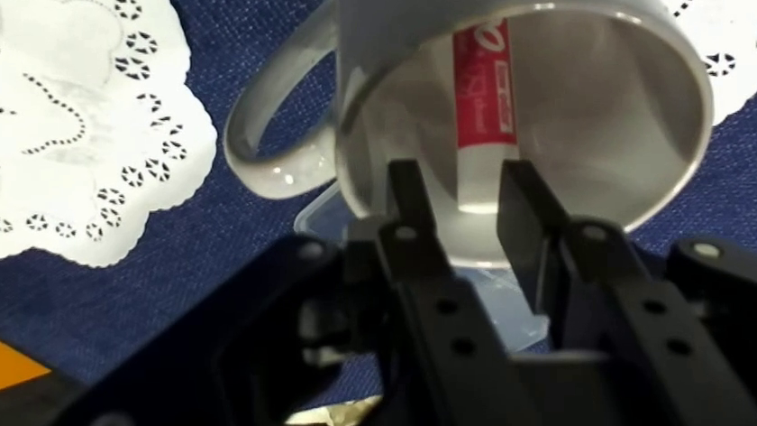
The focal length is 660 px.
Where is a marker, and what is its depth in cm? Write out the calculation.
Location: (483, 84)
Endpoints: (455, 117), (515, 115)
Apparent span = √((515 − 455)² + (117 − 115)²) = 60 px
Actual span ≈ 1.5 cm
Depth = focal length × actual span / apparent span = 660 × 1.5 / 60 = 16.5 cm
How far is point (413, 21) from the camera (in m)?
0.14
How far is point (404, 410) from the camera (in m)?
0.09
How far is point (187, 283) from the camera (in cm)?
39.5
